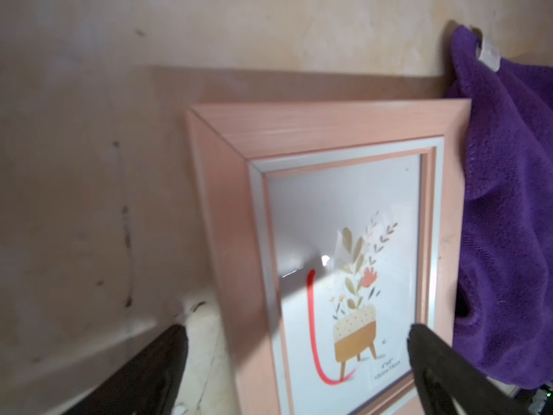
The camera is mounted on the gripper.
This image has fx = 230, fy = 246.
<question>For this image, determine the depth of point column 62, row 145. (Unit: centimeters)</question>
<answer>Depth: 7.8 centimeters.</answer>
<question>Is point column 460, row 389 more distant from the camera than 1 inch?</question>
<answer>yes</answer>
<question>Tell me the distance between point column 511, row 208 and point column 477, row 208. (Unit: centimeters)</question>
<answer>About 1.7 centimeters, straight-line.</answer>
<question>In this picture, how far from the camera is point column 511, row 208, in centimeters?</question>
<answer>Close to 13.4 centimeters.</answer>
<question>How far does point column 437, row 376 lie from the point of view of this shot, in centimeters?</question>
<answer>Close to 7.3 centimeters.</answer>
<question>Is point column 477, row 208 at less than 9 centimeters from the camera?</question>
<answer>no</answer>
